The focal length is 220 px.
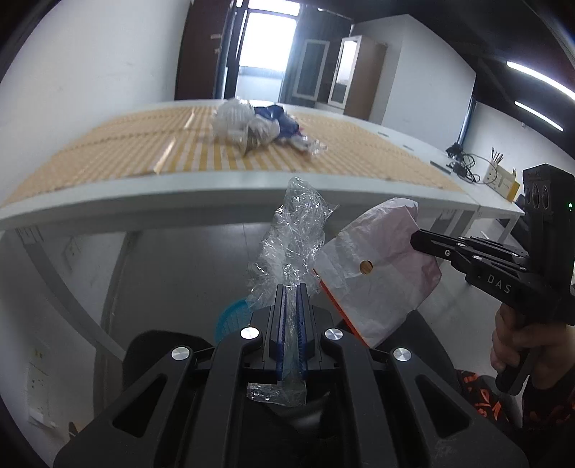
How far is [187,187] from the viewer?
0.222 m

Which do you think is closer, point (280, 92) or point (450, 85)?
point (450, 85)

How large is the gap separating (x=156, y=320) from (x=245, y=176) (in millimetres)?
839

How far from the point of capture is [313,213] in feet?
0.526

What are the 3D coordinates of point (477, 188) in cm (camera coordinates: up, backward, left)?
(20.9, -65.8, -77.6)

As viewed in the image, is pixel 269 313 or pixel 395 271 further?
pixel 395 271

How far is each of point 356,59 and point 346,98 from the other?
0.563m

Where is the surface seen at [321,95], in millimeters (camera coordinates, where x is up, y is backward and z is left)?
(2172, -2846, -467)

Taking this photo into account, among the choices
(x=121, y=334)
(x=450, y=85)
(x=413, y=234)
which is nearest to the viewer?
(x=413, y=234)

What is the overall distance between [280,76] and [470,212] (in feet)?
12.362

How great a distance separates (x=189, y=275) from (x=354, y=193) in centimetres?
95.1

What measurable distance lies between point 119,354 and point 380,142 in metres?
1.307

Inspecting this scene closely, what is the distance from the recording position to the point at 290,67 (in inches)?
109.22

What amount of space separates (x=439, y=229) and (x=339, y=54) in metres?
3.074

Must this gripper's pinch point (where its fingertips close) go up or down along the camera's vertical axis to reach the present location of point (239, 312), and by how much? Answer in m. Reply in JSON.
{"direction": "down", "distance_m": 0.203}

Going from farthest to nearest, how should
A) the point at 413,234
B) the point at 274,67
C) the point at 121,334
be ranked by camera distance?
the point at 274,67 > the point at 121,334 > the point at 413,234

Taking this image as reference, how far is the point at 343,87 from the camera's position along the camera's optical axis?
2338 mm

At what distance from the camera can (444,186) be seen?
1.537ft

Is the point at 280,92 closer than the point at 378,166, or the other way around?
the point at 378,166

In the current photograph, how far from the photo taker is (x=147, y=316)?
0.772 metres

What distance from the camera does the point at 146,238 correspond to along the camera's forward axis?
3.685 feet

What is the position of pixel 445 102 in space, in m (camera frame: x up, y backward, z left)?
(2.020, -2.207, -2.312)

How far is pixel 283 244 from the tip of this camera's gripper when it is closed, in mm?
33

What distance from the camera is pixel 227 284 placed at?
3.303 ft

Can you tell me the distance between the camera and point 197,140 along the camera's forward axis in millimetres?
365

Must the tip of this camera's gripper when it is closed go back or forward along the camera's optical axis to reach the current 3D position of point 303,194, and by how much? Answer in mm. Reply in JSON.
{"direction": "forward", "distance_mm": 35}

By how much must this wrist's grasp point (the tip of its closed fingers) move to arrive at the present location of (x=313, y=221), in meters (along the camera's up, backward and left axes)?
(0.047, -0.027, -0.017)
